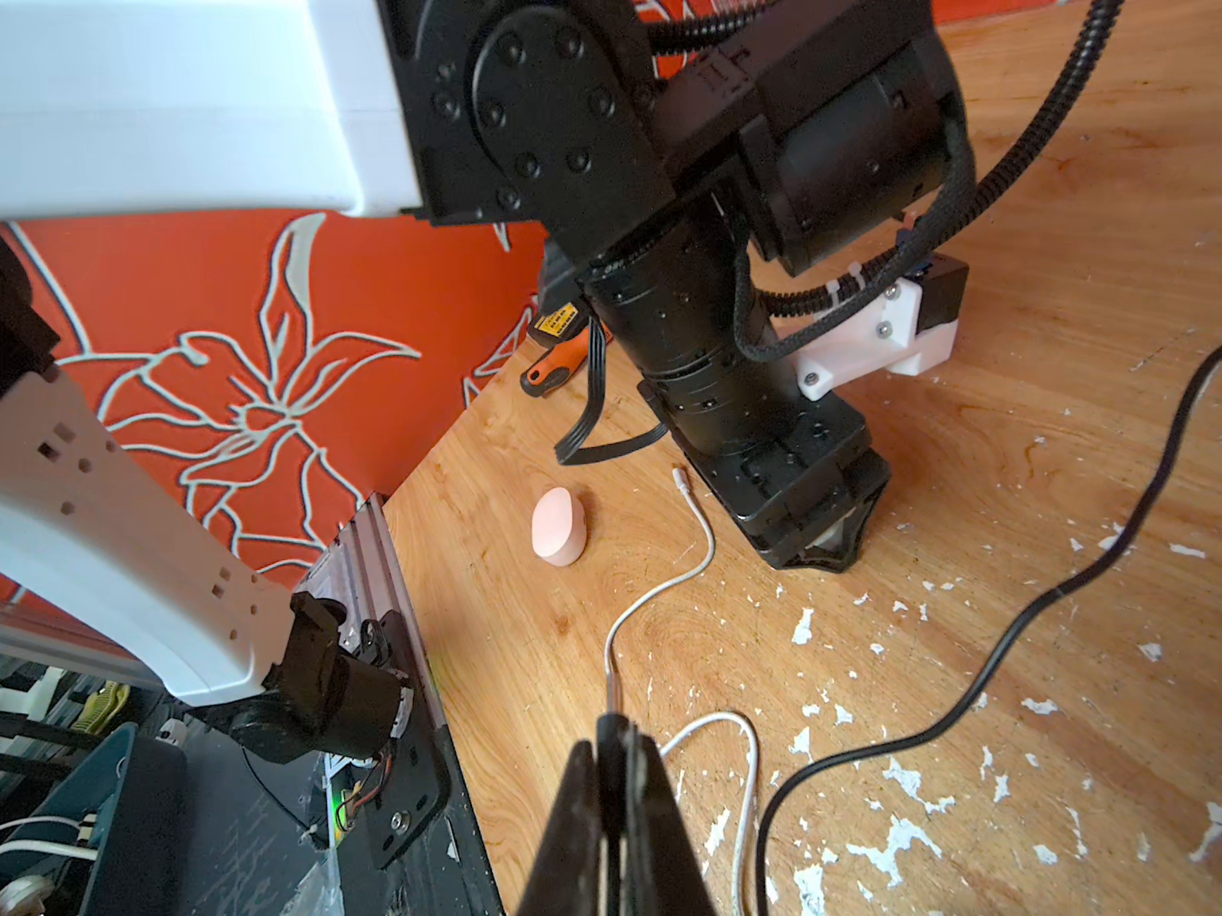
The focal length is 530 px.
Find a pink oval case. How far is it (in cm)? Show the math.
Location: (558, 526)
Edge pixels: (558, 487), (558, 566)
Apparent size = 566 − 487 = 79 px
Real size ≈ 6.0 cm
Depth = focal length × real size ÷ apparent size = 530 × 6.0 ÷ 79 = 40.3 cm
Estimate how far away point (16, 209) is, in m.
0.136
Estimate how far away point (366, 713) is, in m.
0.403
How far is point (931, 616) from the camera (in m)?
0.259
